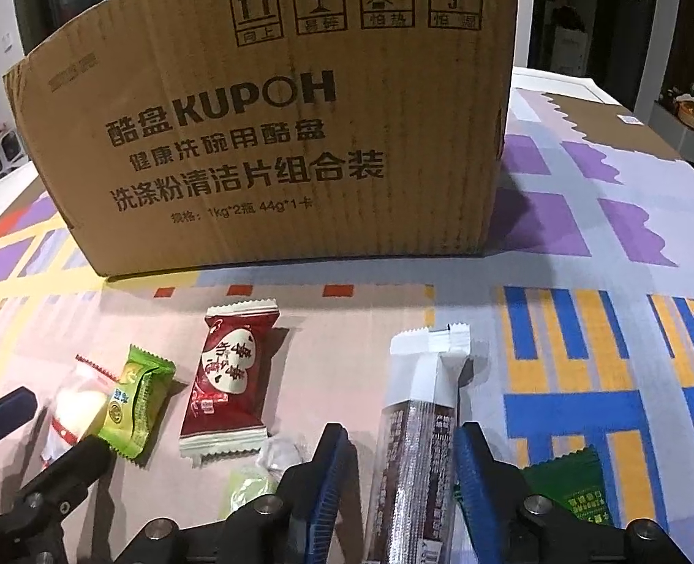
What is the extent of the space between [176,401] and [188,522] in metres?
0.053

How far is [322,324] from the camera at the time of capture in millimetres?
164

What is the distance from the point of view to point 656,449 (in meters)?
0.097

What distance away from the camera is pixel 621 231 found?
0.185 m

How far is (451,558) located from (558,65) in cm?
363.9

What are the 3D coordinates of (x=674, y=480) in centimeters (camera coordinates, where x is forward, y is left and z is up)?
(8.6, -12.2, -7.1)

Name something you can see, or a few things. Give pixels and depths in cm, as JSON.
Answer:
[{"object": "dark green packet", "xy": [571, 487], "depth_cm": 9.2}]

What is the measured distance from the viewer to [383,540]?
87 mm

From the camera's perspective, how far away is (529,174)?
0.233 m

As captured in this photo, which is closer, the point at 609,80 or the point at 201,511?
the point at 201,511

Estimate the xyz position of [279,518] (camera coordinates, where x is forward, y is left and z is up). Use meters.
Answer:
(0.067, 0.016, -0.048)

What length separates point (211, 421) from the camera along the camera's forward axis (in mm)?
123

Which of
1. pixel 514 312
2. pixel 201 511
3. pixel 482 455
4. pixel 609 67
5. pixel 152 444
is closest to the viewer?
pixel 482 455

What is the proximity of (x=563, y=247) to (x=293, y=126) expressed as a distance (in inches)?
5.84

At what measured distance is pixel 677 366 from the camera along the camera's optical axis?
11.9cm

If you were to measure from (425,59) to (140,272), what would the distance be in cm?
19.0

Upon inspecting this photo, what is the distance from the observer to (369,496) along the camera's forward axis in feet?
0.359

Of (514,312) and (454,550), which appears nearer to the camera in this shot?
(454,550)
